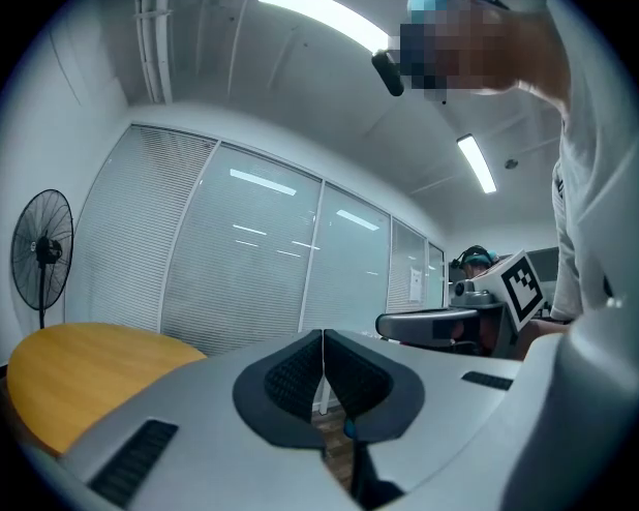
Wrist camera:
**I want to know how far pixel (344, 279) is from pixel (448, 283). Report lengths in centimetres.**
280.1 centimetres

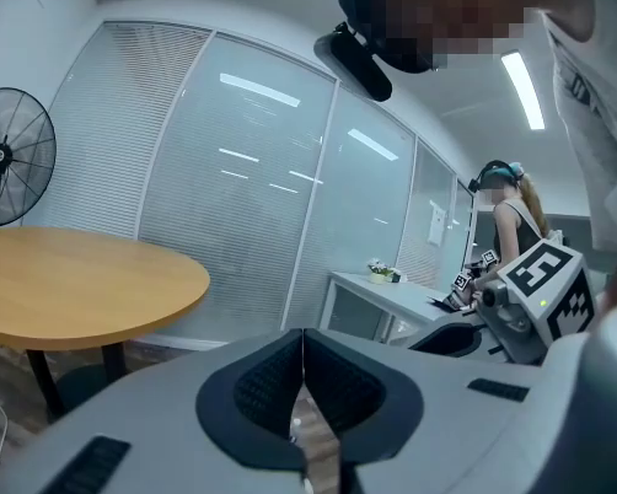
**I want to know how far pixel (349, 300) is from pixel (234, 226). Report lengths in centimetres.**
114.4 centimetres

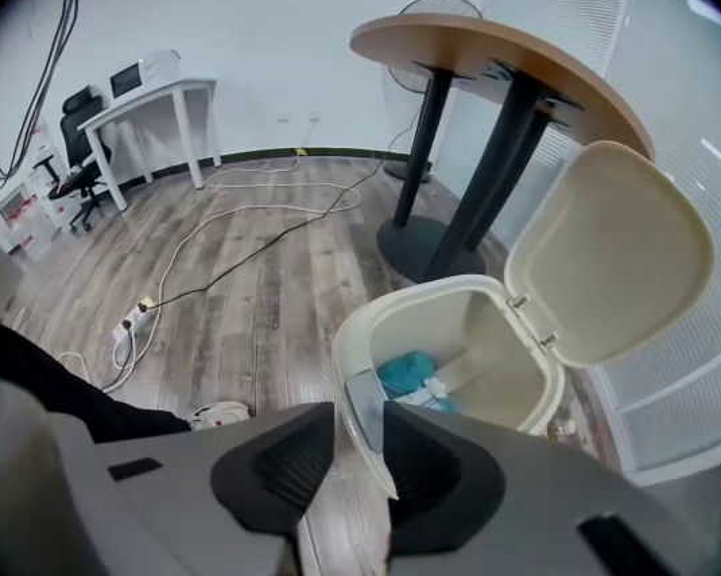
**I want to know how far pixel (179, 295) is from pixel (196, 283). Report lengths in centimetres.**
7.7 centimetres

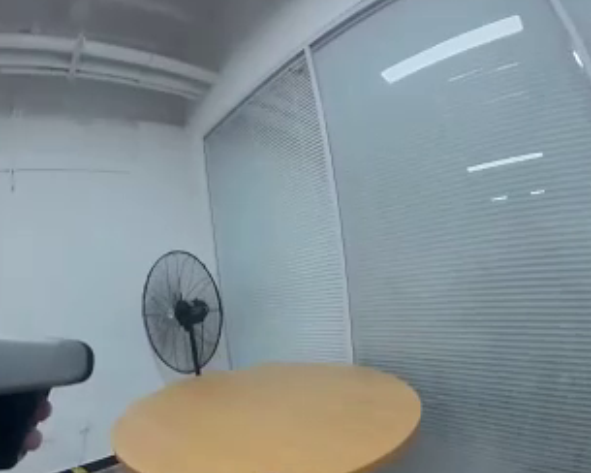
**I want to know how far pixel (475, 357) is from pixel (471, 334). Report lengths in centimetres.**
8.5 centimetres

